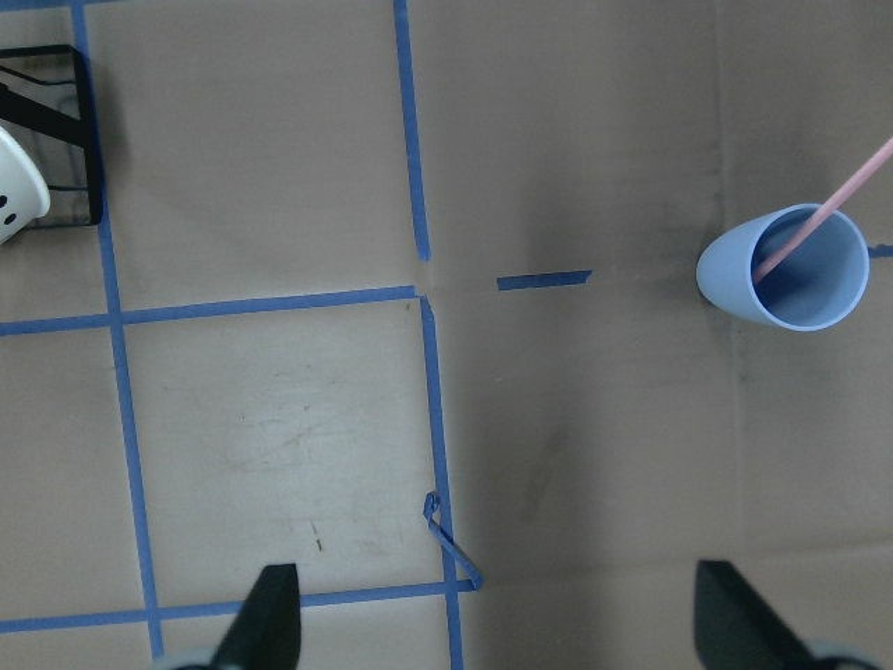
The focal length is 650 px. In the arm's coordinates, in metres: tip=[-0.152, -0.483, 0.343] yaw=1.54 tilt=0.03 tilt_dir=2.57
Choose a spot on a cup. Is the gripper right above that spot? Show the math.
Cup: at (819, 282)
Where the gripper would land: (458, 377)
Gap right in the picture ≈ 0.244 m
Gap up in the picture ≈ 0.070 m
Picture right, in the arm's axes = (cos(yaw), sin(yaw)) = (cos(1.54), sin(1.54)) = (0.031, 1.000)
Picture up, in the arm's axes = (-sin(yaw), cos(yaw)) = (-1.000, 0.031)
Move = gap right × picture right + gap up × picture up = 0.244 × (0.031, 1.000) + 0.070 × (-1.000, 0.031) = (-0.062, 0.246) m
Target = tip + move = (-0.152, -0.483) + (-0.062, 0.246) = (-0.214, -0.237) m
Length of the move = √((-0.062)² + 0.246²) = 0.254 m
Lined up (within 0.02 m)? 0.254 ≥ 0.02, so no
